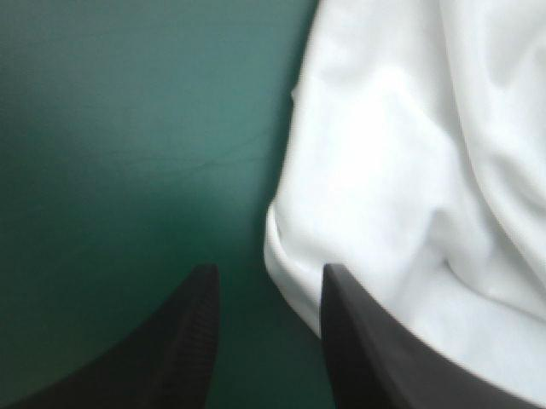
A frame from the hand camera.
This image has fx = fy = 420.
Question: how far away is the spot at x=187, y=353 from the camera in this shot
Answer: about 3.2 inches

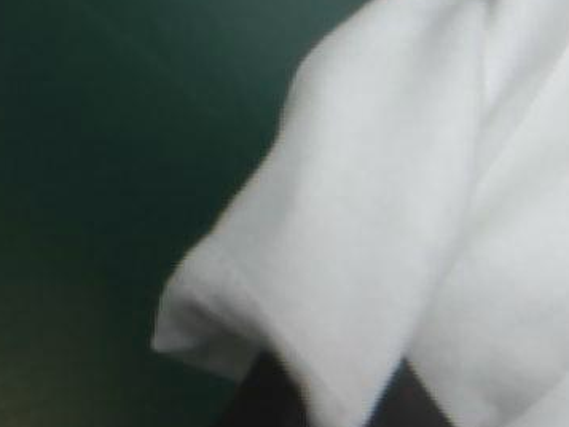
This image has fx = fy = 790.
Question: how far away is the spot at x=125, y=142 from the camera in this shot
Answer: about 9.9 inches

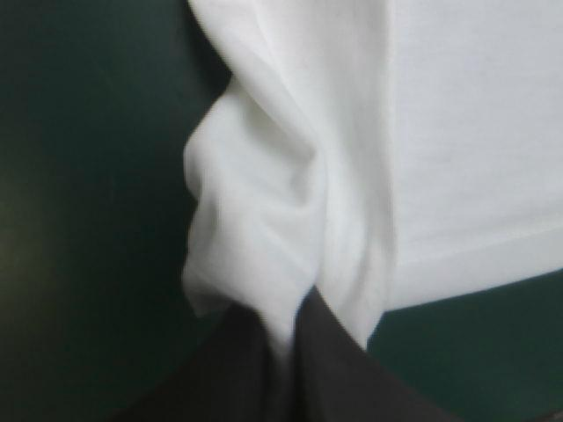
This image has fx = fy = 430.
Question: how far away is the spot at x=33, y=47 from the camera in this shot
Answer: about 6.4 inches

